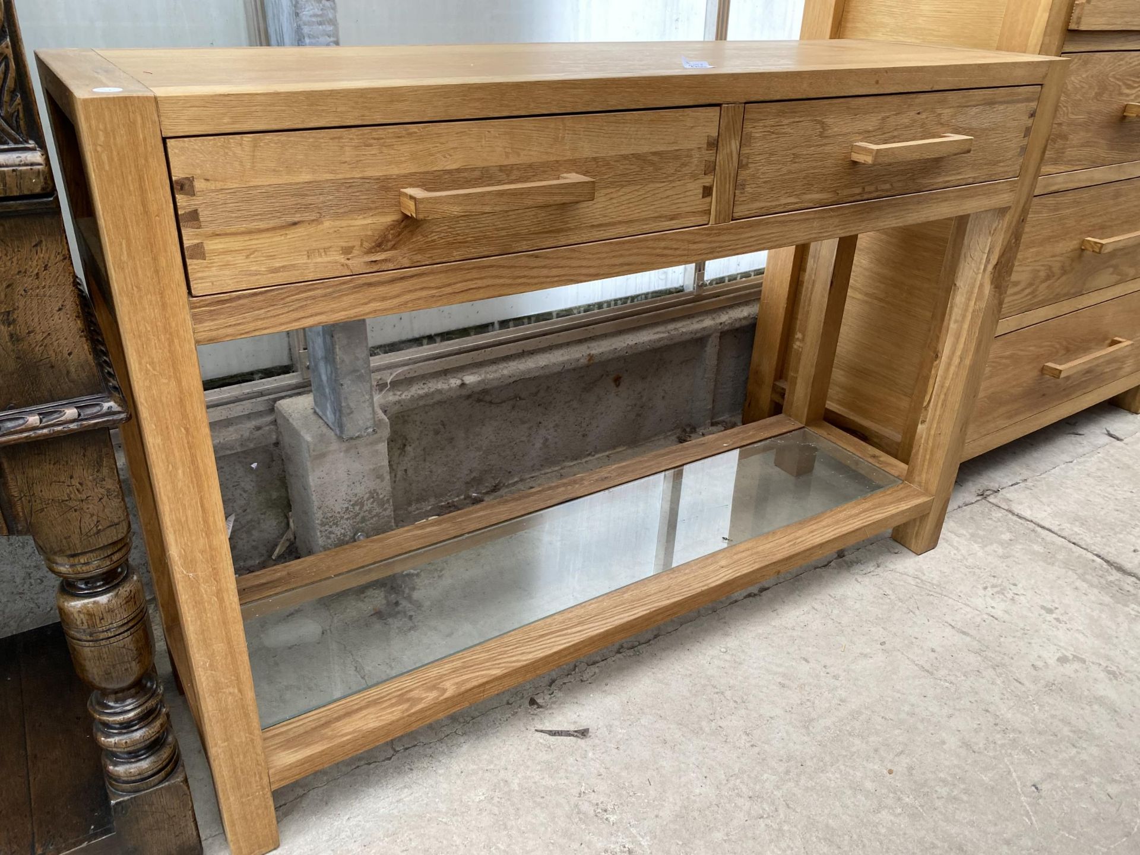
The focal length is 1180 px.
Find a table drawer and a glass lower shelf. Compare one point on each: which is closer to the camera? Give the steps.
Table drawer: at (427, 162), depth ≈ 104.1 cm
Glass lower shelf: at (537, 566), depth ≈ 159.0 cm
Compare the depths: 104.1 < 159.0
Answer: table drawer
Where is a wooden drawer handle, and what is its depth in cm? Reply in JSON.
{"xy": [496, 198], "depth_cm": 105.0}
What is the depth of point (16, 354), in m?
0.995
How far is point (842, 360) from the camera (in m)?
1.991
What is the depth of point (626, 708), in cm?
148.9
